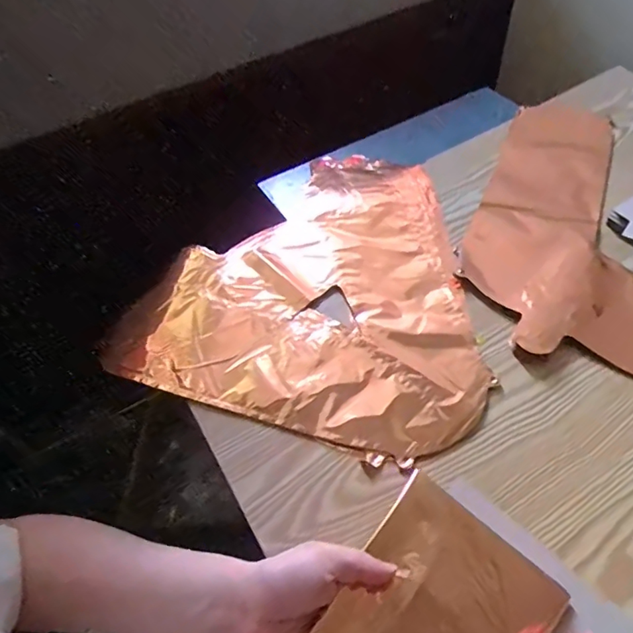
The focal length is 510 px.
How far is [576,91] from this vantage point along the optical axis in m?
0.740

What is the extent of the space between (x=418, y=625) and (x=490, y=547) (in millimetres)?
77

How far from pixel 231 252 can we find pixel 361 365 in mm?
207

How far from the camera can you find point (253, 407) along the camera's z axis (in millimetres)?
472

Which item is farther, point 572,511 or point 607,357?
point 607,357

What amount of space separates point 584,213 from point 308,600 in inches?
20.00

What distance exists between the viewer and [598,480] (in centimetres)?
41.5

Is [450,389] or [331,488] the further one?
[450,389]

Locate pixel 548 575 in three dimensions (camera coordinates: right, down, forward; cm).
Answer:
(16.8, 18.7, 37.2)

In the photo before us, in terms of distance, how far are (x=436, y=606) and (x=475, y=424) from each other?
0.511 feet

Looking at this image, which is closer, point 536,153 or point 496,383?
point 496,383

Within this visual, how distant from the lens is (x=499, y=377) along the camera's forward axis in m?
0.473

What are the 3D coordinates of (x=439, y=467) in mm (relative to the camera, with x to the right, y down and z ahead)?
(102, 126, 426)

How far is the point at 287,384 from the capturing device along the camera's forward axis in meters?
0.481

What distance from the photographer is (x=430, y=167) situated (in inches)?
26.04

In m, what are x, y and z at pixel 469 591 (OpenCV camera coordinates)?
(0.106, 0.190, 0.355)

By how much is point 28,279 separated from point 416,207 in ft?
1.377

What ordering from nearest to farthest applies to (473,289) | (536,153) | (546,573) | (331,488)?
(546,573) → (331,488) → (473,289) → (536,153)

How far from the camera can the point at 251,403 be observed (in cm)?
47.4

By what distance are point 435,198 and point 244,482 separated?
0.399 meters

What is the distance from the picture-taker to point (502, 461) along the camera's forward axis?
0.430 m

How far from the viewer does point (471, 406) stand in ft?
1.499

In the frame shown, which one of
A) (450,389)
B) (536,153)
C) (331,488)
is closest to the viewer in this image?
(331,488)
